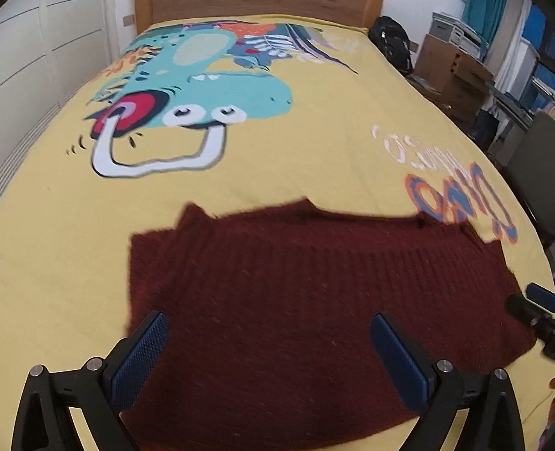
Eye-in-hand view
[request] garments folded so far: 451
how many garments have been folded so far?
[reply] 451 garments have been folded so far.
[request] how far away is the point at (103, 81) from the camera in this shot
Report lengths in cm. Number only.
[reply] 56.9
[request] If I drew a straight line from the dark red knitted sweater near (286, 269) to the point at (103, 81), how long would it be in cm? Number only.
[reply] 90.0
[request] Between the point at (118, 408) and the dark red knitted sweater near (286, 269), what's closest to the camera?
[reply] point at (118, 408)
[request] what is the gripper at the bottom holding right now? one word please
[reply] nothing
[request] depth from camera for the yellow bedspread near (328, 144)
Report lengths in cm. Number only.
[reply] 38.4
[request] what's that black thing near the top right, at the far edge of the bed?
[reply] it looks like a black backpack or bag.
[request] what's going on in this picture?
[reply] a dark red piece of clothing is laid out on a yellow sheet with a cartoon print, with robot grippers at the lower edges of the view.
